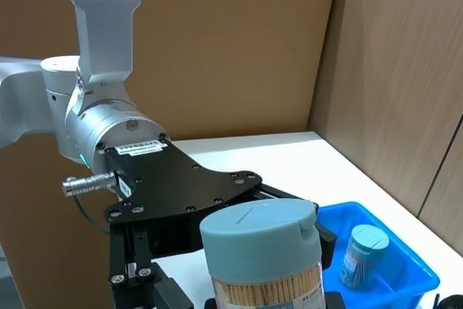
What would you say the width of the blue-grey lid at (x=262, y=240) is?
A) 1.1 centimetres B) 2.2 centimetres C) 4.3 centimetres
C) 4.3 centimetres

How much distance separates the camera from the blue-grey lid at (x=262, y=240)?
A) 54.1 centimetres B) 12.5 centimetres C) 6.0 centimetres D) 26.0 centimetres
B) 12.5 centimetres

